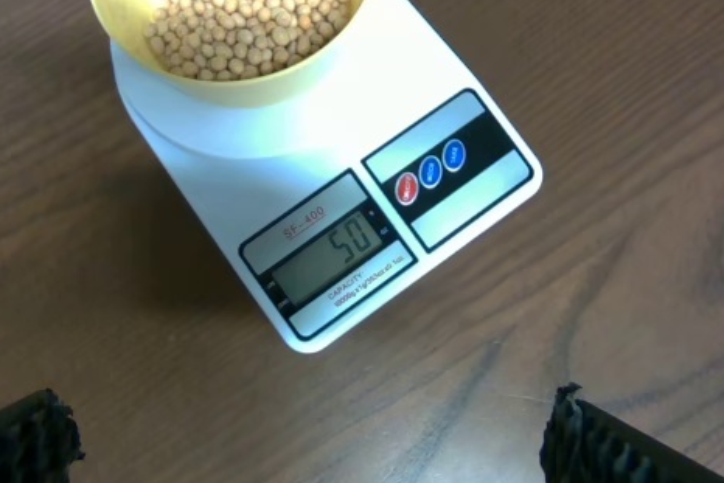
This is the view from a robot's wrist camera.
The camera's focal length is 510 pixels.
Relative to the end effector, the display falls on the right.
The white scale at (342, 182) sits 6.4 in from the gripper's fingertips.
In the pointing direction, the distance still to close between the jaws and the display is 5.8 in.
